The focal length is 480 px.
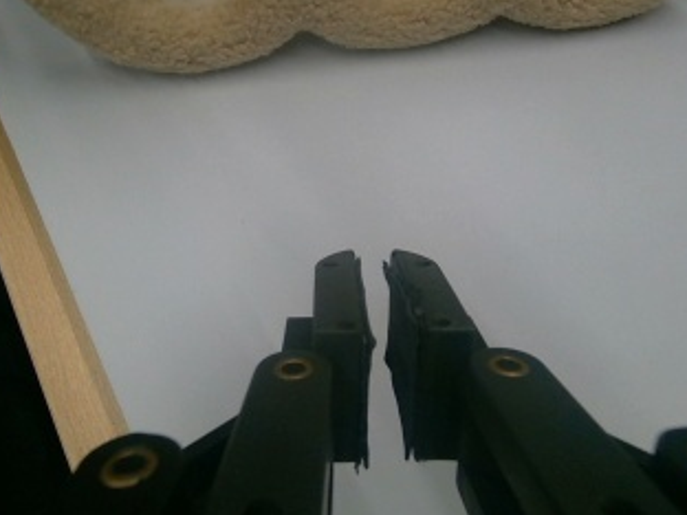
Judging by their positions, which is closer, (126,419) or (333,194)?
(126,419)

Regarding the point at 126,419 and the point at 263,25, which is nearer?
the point at 126,419

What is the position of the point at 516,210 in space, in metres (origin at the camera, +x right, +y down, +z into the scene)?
(0.066, -0.018, 0.184)

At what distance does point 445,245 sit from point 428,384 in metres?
0.10

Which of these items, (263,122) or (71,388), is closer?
(71,388)

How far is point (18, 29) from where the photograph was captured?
211 mm

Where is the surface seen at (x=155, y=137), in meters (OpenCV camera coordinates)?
(-0.075, -0.048, 0.189)

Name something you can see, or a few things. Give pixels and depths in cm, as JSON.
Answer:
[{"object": "fleece", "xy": [329, 25], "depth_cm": 19.8}]

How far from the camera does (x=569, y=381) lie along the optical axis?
0.16 meters

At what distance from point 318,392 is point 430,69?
0.18 m

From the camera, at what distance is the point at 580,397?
0.15 m

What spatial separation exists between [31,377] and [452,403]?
0.653 ft

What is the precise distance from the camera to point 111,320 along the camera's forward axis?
157 millimetres

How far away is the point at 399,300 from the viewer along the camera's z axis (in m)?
0.09

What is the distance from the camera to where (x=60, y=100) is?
0.640 ft

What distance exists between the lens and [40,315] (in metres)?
0.17

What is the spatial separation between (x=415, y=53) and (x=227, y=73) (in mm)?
84

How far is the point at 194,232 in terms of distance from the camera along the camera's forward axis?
0.17m
